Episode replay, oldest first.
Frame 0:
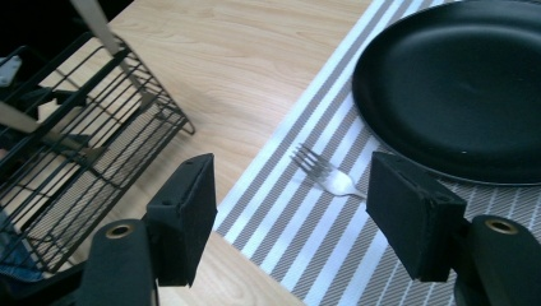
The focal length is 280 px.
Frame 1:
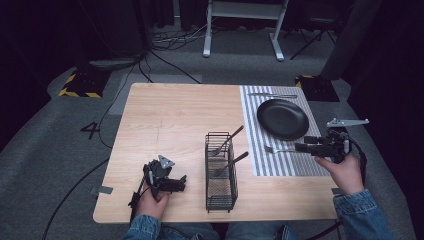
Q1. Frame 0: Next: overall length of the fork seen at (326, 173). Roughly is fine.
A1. around 0.08 metres

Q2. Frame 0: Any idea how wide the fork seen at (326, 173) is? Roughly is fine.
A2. around 0.02 metres

